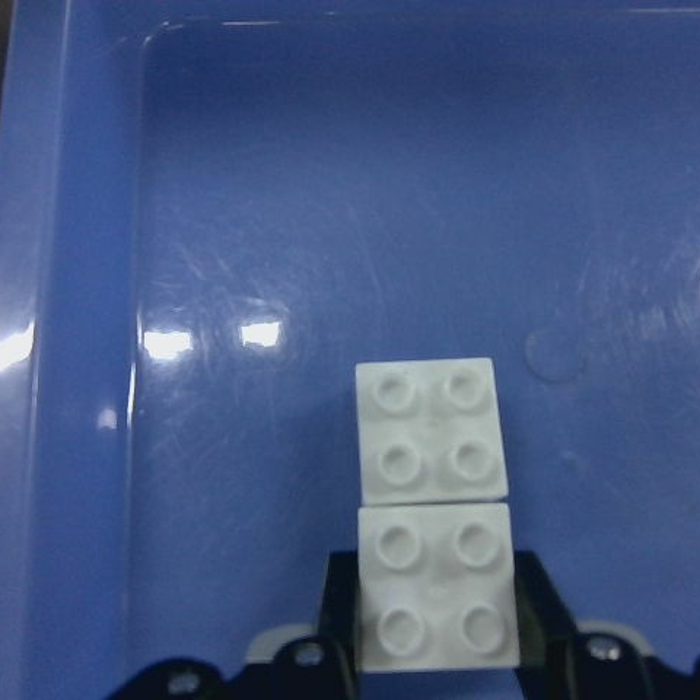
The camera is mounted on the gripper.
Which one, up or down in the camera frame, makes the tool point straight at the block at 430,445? up
